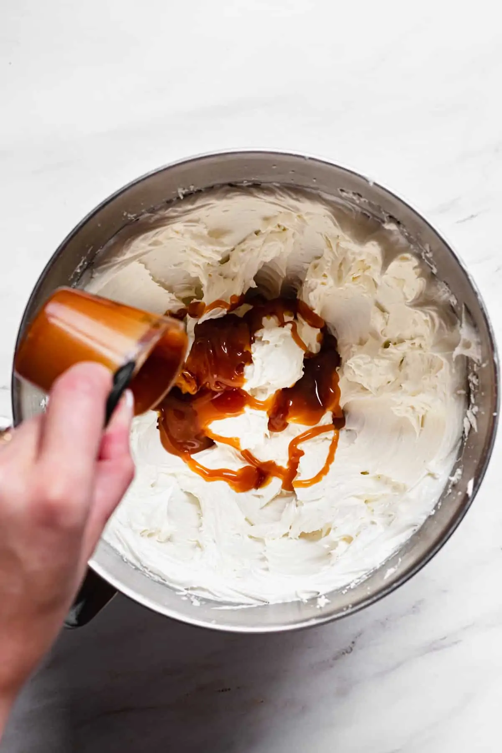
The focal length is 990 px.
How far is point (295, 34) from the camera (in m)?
0.52
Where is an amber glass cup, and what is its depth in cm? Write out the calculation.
Location: (103, 343)
Endpoints: (26, 333), (184, 357)
Size in the image = √((184 − 26)² + (357 − 333)²) = 160 px
Actual size ≈ 5.9 cm
Depth = focal length × actual size / size in the image = 990 × 5.9 / 160 = 36.5 cm
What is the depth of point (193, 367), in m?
0.53
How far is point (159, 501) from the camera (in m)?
0.49
